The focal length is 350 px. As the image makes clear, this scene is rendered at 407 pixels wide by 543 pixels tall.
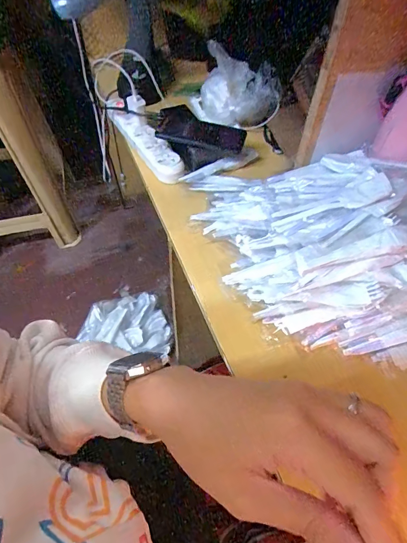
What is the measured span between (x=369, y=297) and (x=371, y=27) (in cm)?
31.1

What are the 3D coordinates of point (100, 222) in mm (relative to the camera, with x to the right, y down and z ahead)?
(-384, -182, 1289)

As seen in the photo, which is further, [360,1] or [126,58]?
[126,58]

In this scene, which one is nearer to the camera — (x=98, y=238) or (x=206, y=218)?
(x=206, y=218)

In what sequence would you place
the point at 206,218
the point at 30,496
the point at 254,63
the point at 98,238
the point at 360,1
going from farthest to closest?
the point at 98,238, the point at 254,63, the point at 206,218, the point at 360,1, the point at 30,496

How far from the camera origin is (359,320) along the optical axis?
44.4 centimetres

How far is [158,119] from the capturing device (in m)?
0.669

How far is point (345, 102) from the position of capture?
1.526ft

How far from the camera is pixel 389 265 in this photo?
430 millimetres

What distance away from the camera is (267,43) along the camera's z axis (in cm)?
65.0

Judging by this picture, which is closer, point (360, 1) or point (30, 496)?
point (30, 496)

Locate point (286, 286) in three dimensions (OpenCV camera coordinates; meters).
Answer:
(0.105, 0.019, 0.438)

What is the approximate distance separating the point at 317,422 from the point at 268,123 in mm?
676

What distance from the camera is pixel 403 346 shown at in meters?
0.433

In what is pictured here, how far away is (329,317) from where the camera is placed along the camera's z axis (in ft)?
1.433

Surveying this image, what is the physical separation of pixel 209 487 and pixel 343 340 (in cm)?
32.4

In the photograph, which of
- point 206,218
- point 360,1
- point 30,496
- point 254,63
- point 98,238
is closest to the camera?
point 30,496

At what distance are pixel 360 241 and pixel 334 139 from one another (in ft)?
0.578

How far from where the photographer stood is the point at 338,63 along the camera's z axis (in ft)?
1.403

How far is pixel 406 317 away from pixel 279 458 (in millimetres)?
359

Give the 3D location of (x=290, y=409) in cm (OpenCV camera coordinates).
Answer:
(4.2, 6.6, 16.7)

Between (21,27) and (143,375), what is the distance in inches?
36.01

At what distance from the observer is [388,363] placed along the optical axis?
42.8 centimetres
